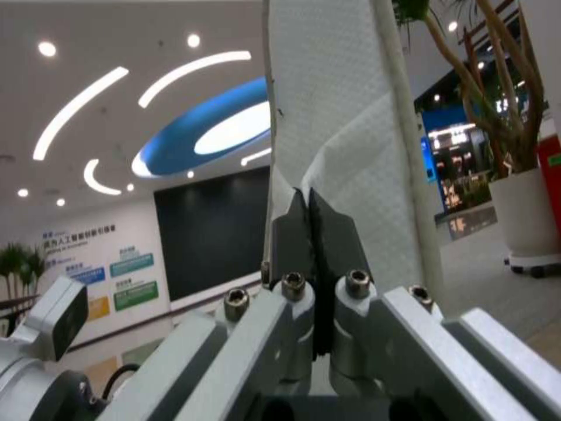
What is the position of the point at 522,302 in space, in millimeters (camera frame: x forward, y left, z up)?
(1391, -1206, -342)

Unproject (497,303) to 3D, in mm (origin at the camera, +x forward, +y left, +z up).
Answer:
(1471, -1143, -367)

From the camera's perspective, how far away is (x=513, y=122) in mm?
1709

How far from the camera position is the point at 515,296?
1.477 metres

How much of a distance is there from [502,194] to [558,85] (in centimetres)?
55.2

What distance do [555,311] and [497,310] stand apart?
0.215 m

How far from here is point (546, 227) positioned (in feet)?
5.053

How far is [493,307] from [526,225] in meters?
0.473

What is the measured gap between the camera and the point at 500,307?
1.411 m

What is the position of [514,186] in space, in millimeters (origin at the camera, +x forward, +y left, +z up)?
(1607, -1350, 107)

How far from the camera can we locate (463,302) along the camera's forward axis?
163.4 centimetres

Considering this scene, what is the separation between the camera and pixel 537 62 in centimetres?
131.4

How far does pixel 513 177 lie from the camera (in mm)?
1600

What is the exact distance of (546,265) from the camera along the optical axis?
1.557 metres

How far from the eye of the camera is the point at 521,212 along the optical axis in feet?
5.274
